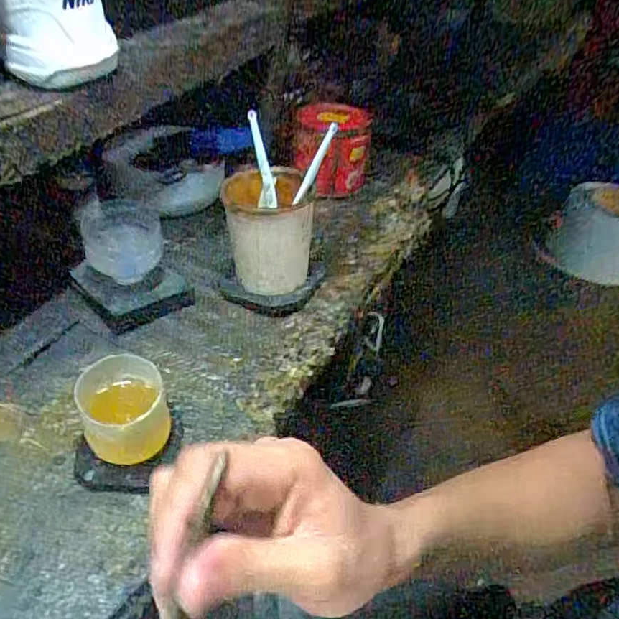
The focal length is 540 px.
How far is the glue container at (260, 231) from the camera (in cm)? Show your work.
Edges: (274, 166), (274, 296)
Real span: about 13.7 cm
Apparent span = 296 - 166 = 130 px
Distance = focal length * real span / apparent span = 540 * 13.7 / 130 = 56.9 cm
